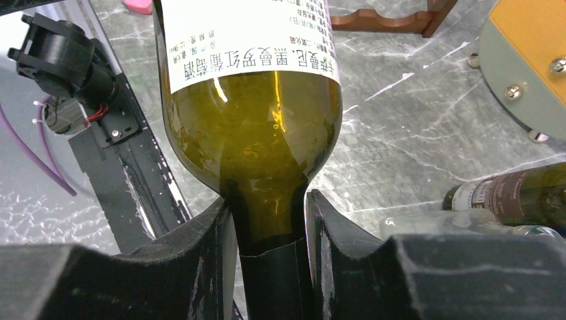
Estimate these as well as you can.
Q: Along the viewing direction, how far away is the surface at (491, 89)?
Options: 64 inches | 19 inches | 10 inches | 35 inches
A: 19 inches
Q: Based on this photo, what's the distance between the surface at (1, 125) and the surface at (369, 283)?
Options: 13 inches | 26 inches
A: 26 inches
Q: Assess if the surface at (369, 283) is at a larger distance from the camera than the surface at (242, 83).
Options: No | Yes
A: No
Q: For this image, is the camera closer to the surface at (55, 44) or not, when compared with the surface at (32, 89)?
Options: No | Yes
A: Yes
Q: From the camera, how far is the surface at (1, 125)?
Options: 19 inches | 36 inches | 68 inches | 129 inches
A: 19 inches
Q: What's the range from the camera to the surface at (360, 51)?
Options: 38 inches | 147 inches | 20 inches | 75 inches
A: 20 inches
